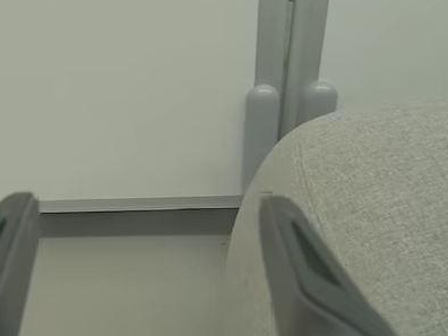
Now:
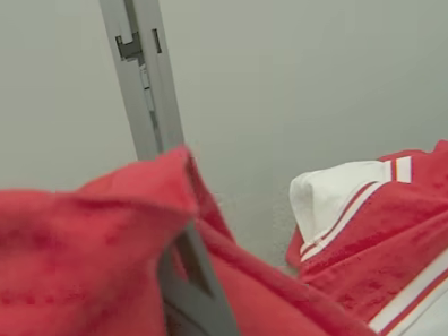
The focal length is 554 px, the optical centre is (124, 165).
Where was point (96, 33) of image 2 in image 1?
out of view
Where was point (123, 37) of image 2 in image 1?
out of view
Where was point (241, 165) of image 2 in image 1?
[391, 60]
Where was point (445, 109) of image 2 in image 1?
out of view
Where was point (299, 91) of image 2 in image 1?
out of view
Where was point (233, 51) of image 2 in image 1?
out of view
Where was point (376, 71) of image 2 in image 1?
out of view
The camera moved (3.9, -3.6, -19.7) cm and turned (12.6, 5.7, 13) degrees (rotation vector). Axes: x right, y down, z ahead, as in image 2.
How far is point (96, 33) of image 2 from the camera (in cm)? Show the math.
Same point in image 1: out of view, so can't triangulate
Depth by eye ≈ 78.3 cm
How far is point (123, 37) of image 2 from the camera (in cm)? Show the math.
Same point in image 1: out of view, so can't triangulate
Depth by eye ≈ 79.1 cm
